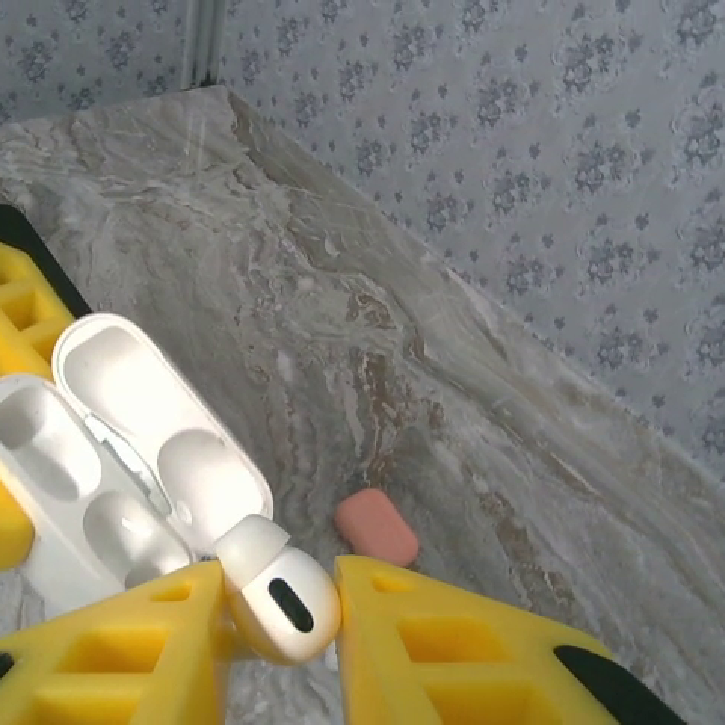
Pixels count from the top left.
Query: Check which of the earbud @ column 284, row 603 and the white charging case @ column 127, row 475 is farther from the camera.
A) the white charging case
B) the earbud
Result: A
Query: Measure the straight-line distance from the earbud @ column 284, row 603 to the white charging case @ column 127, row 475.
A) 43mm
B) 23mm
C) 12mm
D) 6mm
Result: A
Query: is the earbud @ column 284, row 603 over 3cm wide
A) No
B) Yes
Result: A
